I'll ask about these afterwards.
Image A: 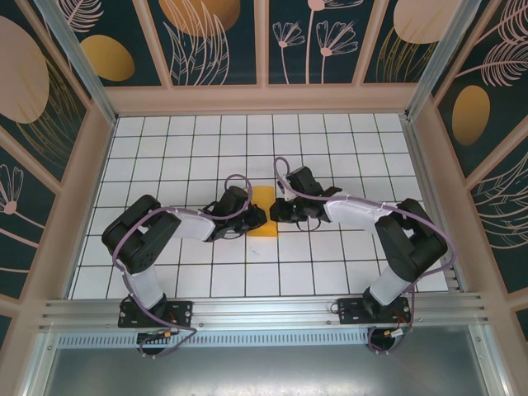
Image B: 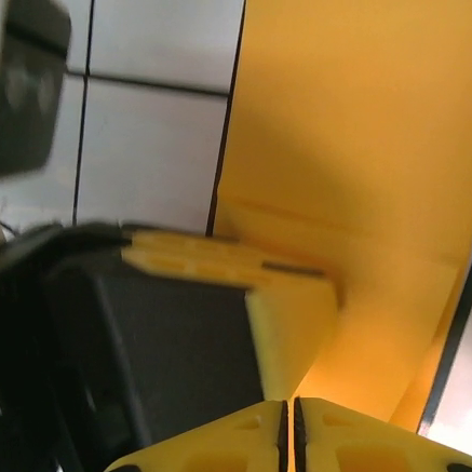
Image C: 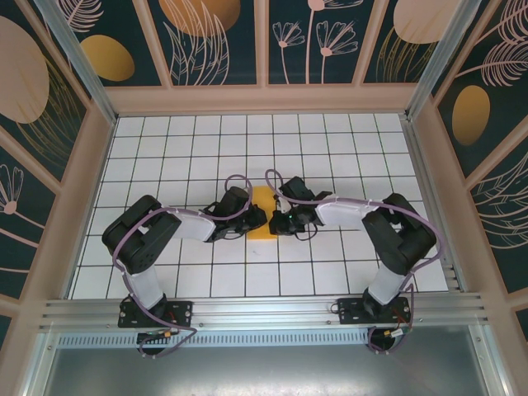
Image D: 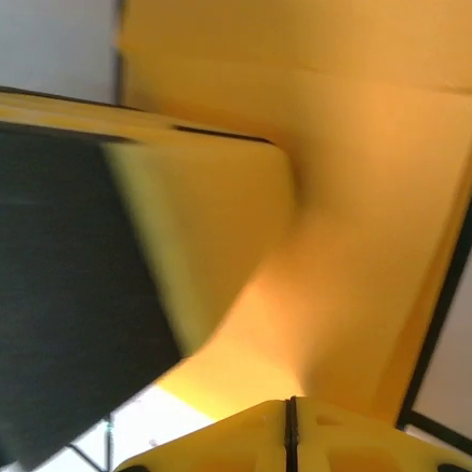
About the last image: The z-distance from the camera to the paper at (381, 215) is three inches.
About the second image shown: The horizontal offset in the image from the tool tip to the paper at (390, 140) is one inch right.
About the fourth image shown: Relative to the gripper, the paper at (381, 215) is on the right.
